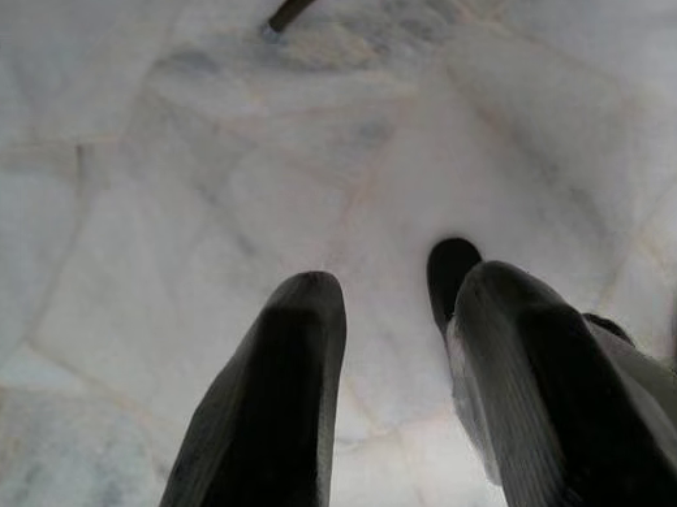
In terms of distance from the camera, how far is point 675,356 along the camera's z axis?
0.596 metres

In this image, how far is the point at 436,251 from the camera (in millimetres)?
638

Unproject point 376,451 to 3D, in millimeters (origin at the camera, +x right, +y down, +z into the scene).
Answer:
(48, 246, 655)

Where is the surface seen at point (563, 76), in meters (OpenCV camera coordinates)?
(0.266, -0.211, 0.613)

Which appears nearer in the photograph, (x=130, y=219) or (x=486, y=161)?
(x=486, y=161)

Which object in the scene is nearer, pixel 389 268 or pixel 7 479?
pixel 389 268

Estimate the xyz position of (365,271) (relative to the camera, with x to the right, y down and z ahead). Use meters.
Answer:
(0.033, 0.022, 0.656)

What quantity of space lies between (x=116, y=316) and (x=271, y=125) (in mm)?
327

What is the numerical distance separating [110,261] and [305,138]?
310mm

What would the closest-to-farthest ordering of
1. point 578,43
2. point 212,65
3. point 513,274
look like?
1. point 513,274
2. point 578,43
3. point 212,65

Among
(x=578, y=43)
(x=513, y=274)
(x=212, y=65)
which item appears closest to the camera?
(x=513, y=274)

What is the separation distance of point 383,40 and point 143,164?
348mm

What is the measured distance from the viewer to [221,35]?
685mm

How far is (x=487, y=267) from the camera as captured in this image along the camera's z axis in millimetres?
107

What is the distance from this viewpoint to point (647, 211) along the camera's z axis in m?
0.599

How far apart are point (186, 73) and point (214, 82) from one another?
0.040 meters

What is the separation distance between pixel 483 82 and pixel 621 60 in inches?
6.33

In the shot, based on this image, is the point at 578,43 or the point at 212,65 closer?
the point at 578,43

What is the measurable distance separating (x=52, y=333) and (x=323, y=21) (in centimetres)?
54.9

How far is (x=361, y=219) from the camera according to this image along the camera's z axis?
0.656 meters

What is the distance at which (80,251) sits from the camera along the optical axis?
729 millimetres

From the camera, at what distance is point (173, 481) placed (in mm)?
62

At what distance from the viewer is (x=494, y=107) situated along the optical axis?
626 mm
